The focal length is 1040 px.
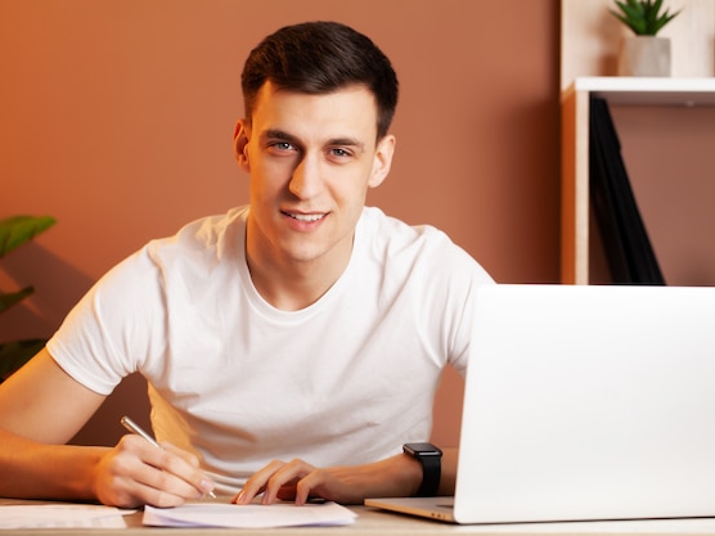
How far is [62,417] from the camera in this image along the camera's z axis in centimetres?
179

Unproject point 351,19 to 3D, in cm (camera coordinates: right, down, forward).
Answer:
(-2, -72, 299)

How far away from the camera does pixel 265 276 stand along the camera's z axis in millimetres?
1924

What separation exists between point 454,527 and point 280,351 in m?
0.80

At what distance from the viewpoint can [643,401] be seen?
3.86 feet

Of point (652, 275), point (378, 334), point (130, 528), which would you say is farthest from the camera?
point (652, 275)

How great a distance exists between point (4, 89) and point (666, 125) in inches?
76.1

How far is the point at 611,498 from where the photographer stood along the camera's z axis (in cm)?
120

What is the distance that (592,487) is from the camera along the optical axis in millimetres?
1189

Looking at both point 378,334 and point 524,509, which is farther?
point 378,334

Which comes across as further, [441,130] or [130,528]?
[441,130]

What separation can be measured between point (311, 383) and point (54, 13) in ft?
5.55

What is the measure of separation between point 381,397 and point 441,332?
166mm

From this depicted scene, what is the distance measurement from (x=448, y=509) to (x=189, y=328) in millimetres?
775

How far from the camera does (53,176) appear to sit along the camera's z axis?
303cm

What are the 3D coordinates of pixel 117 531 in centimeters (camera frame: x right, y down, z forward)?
(-25, 28, 110)

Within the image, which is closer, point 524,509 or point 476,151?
point 524,509

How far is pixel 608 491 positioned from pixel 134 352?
957 mm

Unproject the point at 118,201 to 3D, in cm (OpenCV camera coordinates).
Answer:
(-69, -19, 302)

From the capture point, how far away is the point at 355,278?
196 centimetres

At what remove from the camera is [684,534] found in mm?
1126

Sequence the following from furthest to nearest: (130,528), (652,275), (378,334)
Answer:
(652,275)
(378,334)
(130,528)

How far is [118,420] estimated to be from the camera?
299 centimetres
